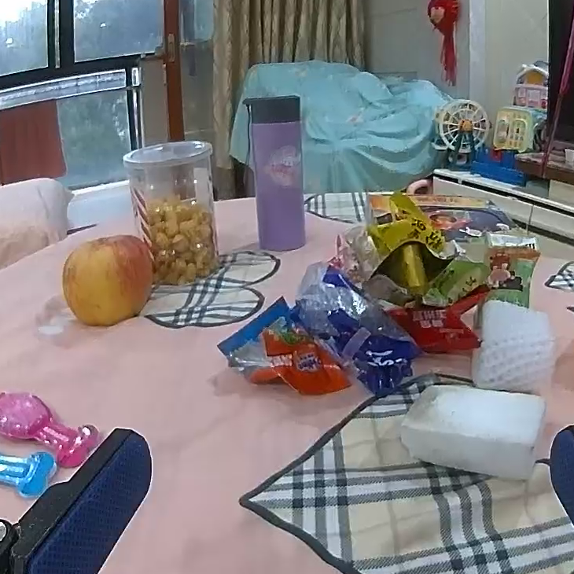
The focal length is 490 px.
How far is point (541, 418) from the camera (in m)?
0.252
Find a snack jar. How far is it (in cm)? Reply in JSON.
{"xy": [172, 215], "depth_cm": 50.8}
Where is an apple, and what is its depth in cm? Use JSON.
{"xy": [108, 277], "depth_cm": 40.2}
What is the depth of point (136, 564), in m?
0.196
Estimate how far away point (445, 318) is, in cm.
36.3
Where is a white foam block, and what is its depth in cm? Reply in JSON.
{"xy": [473, 432], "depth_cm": 25.2}
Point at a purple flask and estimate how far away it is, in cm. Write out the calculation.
Position in the image: (278, 171)
Edges: (253, 176), (303, 171)
Span in the image = sqrt((303 - 253)^2 + (176 - 171)^2) = 50 px
Physical span: about 6.2 cm
Depth = focal length * physical span / span in the image = 490 * 6.2 / 50 = 60.8 cm
